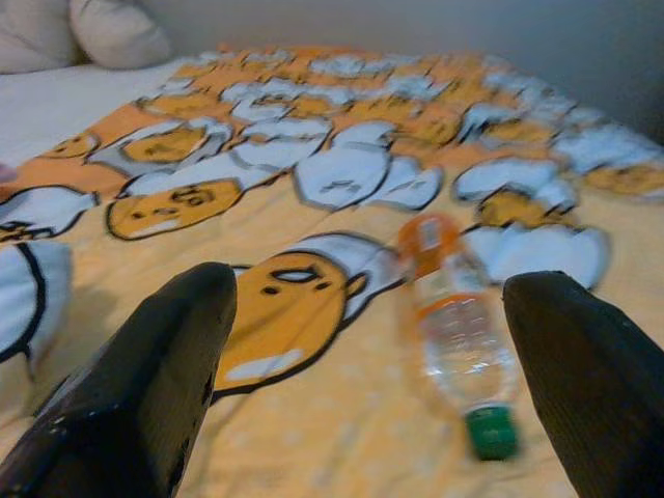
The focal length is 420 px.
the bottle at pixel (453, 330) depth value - 28.2cm
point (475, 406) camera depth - 25.1cm
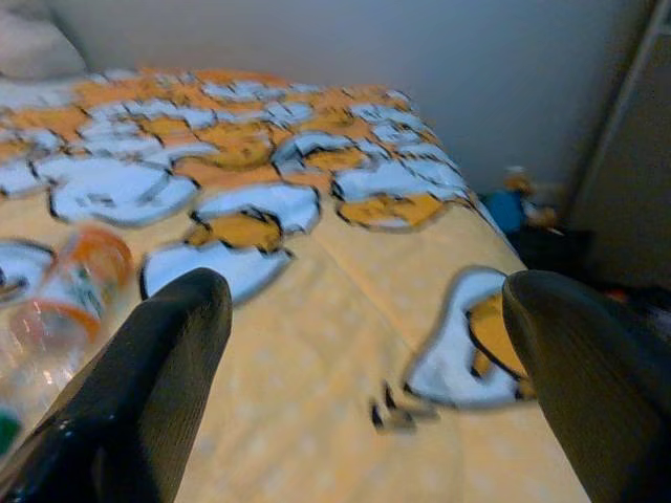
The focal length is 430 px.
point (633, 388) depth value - 6.2cm
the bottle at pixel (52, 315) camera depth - 29.4cm
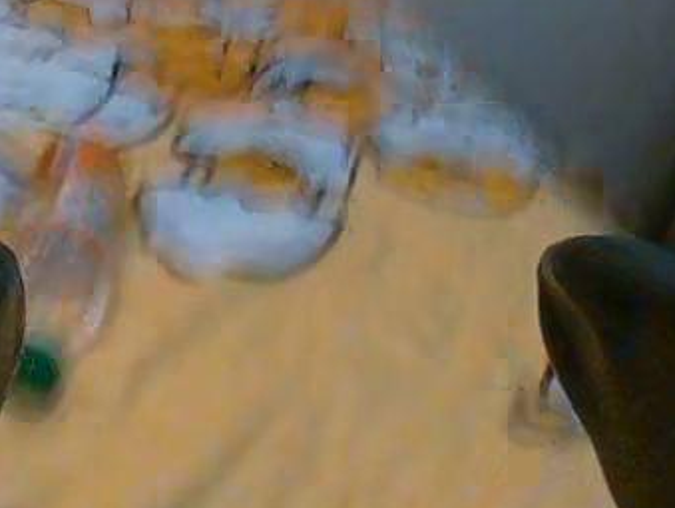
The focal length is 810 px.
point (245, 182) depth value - 53.4cm
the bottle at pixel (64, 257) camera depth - 38.2cm
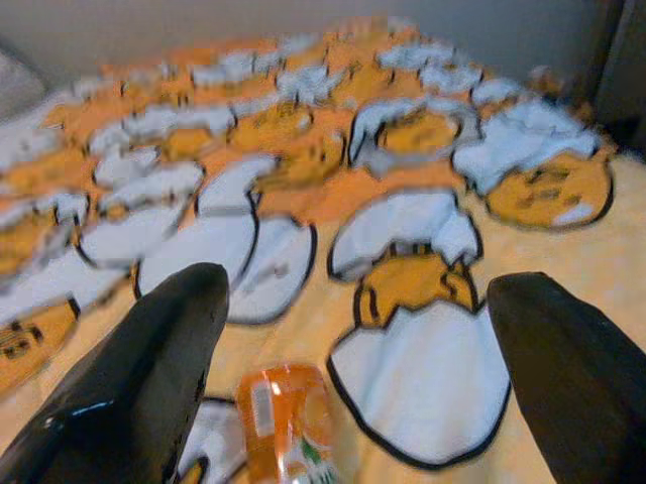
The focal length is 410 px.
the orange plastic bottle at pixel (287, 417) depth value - 21.8cm
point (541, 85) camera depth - 99.3cm
